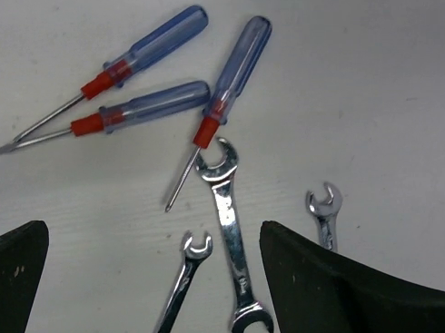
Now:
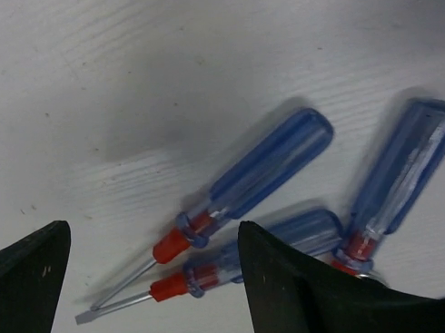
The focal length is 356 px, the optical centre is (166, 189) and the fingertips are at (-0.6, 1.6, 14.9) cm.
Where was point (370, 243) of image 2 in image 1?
[224, 104]
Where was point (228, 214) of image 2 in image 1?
[138, 65]
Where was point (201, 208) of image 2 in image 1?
[121, 58]
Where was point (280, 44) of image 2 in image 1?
out of view
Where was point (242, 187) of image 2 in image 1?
[151, 48]
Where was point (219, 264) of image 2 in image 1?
[128, 109]
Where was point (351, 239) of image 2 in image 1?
[215, 101]
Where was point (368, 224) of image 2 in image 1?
[225, 92]
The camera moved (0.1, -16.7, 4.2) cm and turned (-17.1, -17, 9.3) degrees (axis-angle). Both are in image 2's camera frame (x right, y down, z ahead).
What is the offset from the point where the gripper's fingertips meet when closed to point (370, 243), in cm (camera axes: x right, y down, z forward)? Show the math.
In image 1: (224, 104)
Lens distortion: small
Corrected for the turn = (224, 104) rotated by (17.1, 17, -9.3) degrees = (330, -59)
Disparity in y = -59 - 243 = -302 px
Pixels from centre = -59 - 189 = -248 px
Depth = (focal length * move down - pixels from centre * move ahead) / disparity = (356 * (-16.7) - (-248) * 4.2) / (-302) = (-5945.2 - (-1041.6)) / (-302) = -4903.6 / (-302) = 16.2 cm
Right of the camera = (x - centre x) * depth / focal length = (370 - 166) * 16.2 / 356 = 9.3 cm
Down from the camera = (y - centre y) * depth / focal length = (243 - 189) * 16.2 / 356 = 2.5 cm
Offset = (right, down, depth) - fingertips = (9.3, 2.5, 16.2) - (-0.6, 1.6, 14.9) = (9.9, 0.9, 1.3) cm
Between the fingers? no
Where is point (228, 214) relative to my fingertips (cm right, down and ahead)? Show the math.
In image 1: (138, 65)
Lens distortion: small
Corrected for the turn = (138, 65) rotated by (17.1, 17, -9.3) degrees = (216, -77)
Disparity in y = -77 - 214 = -291 px
Pixels from centre = -77 - 189 = -266 px
Depth = (focal length * move down - pixels from centre * move ahead) / disparity = (356 * (-16.7) - (-266) * 4.2) / (-291) = (-5945.2 - (-1117.2)) / (-291) = -4828 / (-291) = 16.6 cm
Right of the camera = (x - centre x) * depth / focal length = (228 - 166) * 16.6 / 356 = 2.9 cm
Down from the camera = (y - centre y) * depth / focal length = (214 - 189) * 16.6 / 356 = 1.2 cm
Offset = (right, down, depth) - fingertips = (2.9, 1.2, 16.6) - (-0.6, 1.6, 14.9) = (3.5, -0.4, 1.7) cm
Between the fingers? maybe
